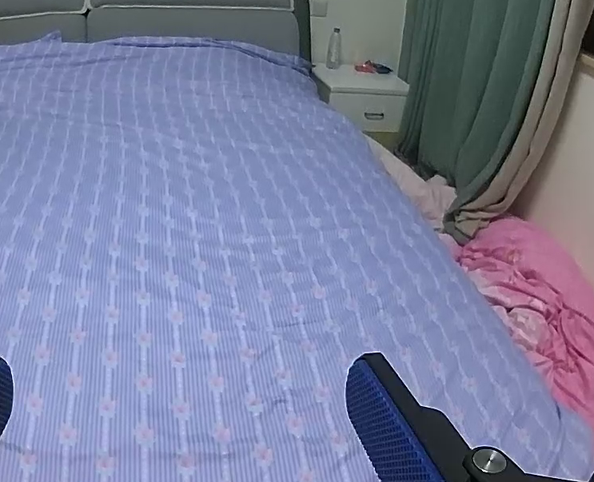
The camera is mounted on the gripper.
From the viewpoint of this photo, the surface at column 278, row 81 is 175.0cm away.
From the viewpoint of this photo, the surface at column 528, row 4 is 141.1cm away.
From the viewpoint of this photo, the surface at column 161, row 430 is 58.7cm away.
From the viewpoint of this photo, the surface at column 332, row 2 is 216.6cm away.
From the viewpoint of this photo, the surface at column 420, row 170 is 222.9cm away.
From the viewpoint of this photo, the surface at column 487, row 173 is 170.1cm away.
